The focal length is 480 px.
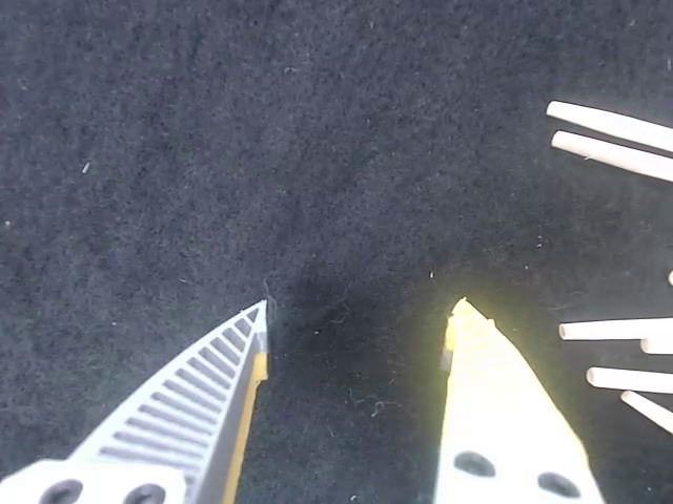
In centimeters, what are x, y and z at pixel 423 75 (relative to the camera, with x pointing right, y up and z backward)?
(2.6, 4.6, -12.8)

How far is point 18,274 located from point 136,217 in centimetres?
3.6

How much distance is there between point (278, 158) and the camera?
0.129 meters

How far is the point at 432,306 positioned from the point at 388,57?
2.70 inches

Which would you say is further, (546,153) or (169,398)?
(546,153)

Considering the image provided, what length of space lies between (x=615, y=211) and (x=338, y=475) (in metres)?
0.108

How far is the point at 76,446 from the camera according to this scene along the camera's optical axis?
13.6 cm

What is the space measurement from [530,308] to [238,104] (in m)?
0.098

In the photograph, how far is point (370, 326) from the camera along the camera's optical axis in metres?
0.134

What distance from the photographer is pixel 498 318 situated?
13.5 cm

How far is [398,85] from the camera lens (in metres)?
0.128

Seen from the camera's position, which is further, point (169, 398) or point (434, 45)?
point (434, 45)

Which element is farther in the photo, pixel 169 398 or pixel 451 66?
pixel 451 66

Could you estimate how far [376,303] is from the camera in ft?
0.438

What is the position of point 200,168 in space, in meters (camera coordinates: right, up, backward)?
(-0.034, 0.021, -0.129)

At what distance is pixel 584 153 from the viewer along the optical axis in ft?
0.430

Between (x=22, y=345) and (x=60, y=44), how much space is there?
0.082 m

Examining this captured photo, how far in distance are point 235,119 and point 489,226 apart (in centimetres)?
7.5

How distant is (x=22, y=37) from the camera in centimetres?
12.4

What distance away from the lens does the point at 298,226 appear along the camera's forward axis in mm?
131

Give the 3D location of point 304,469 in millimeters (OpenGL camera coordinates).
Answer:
(-6, -64, -138)
